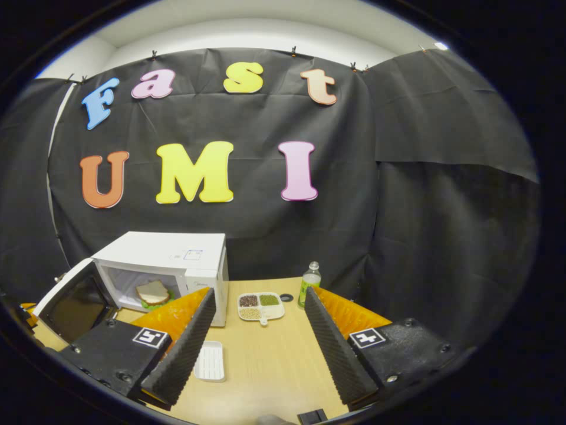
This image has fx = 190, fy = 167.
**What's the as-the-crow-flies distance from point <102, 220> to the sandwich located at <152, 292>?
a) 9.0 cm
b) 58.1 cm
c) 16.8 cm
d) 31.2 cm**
b

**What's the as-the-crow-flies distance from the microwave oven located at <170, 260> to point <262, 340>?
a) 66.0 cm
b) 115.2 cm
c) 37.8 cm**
c

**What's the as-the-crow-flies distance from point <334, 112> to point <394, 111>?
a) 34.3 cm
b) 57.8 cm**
a

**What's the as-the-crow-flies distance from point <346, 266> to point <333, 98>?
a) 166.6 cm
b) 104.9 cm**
b

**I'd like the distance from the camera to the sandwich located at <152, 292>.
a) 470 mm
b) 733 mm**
a

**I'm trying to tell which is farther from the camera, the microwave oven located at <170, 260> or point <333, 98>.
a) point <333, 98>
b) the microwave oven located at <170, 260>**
a

